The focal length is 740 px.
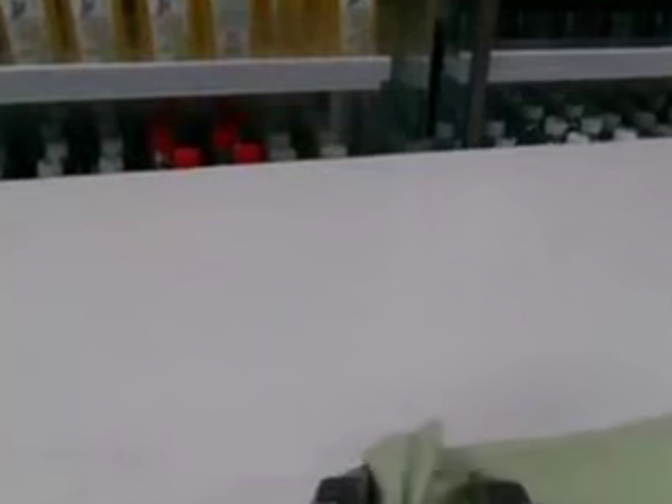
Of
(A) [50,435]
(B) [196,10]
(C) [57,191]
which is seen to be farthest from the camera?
(B) [196,10]

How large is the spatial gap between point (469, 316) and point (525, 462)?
85 mm

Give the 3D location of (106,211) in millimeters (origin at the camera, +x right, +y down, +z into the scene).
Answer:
(-117, -20, 387)

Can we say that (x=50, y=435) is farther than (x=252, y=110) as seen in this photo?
No

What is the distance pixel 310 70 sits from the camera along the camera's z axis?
88.6 cm

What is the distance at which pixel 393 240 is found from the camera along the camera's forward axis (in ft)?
1.243

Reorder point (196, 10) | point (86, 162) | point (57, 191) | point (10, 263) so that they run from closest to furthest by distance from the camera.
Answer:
point (10, 263)
point (57, 191)
point (196, 10)
point (86, 162)

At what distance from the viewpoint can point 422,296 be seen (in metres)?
0.336

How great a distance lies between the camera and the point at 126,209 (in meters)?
0.391

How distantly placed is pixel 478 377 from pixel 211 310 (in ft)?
0.381

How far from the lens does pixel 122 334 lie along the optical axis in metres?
0.300

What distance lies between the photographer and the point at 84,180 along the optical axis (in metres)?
0.414

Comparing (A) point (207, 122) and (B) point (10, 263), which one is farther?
(A) point (207, 122)

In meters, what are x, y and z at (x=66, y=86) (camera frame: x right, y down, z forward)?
(-0.287, -0.174, 0.823)

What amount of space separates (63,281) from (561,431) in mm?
219

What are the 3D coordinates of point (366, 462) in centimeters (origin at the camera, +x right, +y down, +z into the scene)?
(1.0, 7.0, 24.0)

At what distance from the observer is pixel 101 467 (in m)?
0.239

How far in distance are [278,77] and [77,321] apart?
2.033ft

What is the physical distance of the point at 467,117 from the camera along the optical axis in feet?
2.914

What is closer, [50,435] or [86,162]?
[50,435]

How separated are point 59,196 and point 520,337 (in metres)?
0.248

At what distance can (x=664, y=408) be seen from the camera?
277mm

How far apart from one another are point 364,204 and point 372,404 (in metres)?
0.160
